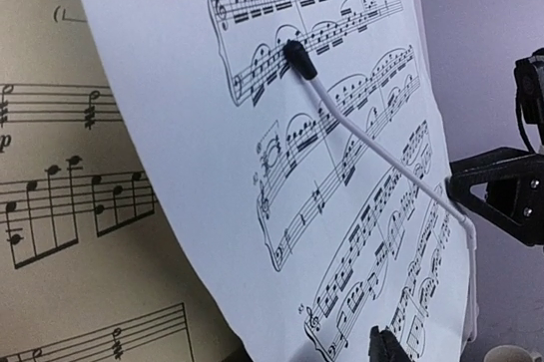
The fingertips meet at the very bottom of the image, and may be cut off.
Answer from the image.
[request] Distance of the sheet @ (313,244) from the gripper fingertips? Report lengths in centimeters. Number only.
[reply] 3.0
